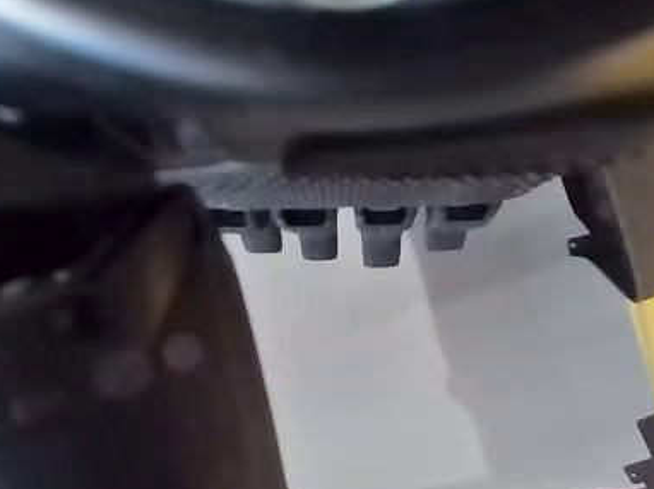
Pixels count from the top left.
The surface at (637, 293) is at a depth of 23.8 cm.
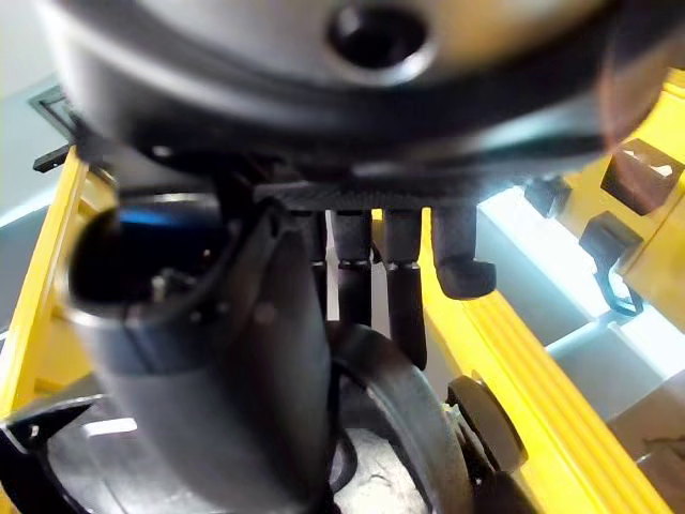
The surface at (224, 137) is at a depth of 4.8 cm.
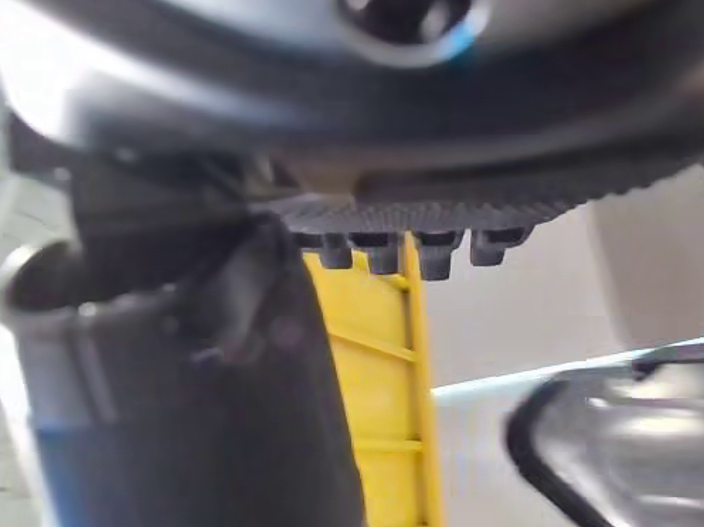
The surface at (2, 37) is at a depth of 4.9 cm.
